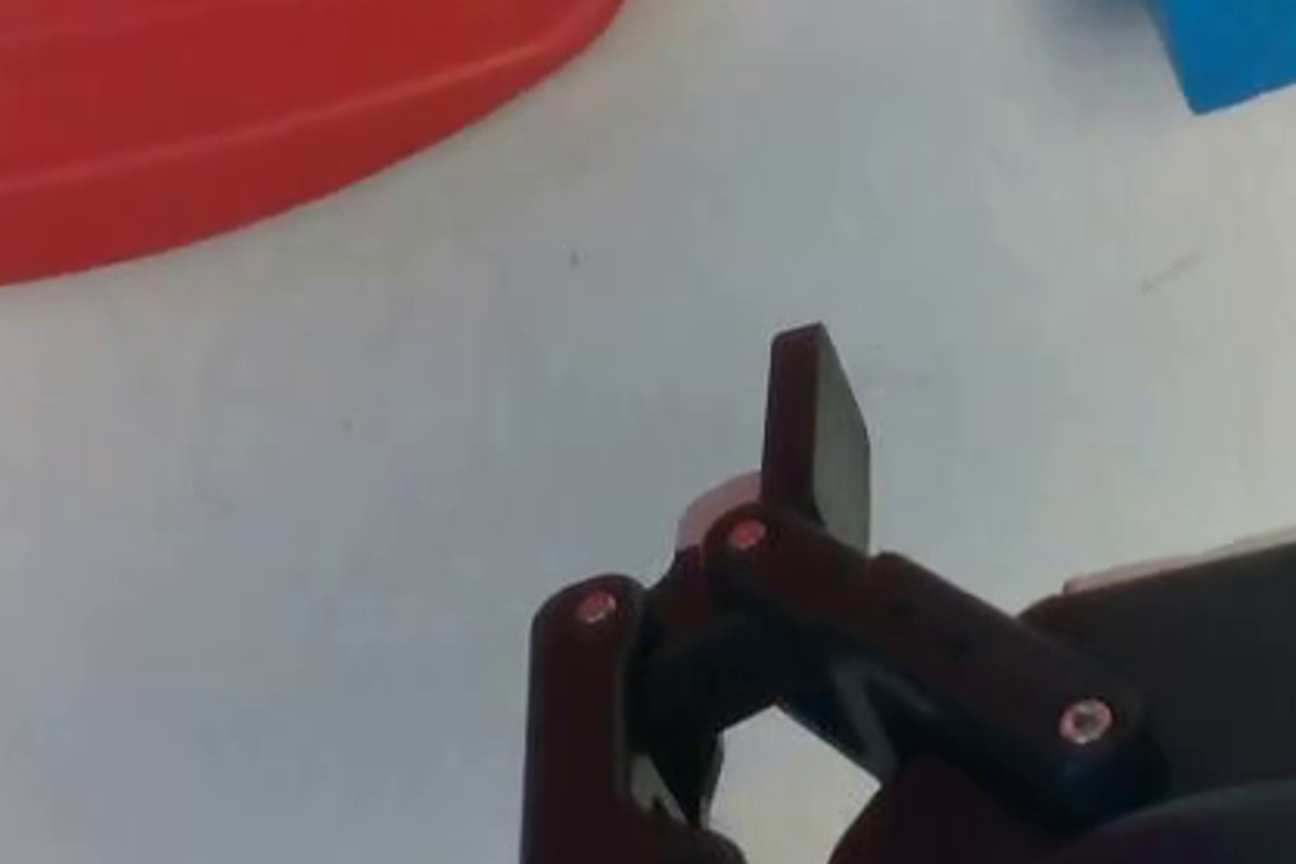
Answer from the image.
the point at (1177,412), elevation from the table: 0.0in
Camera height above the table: 13.5in
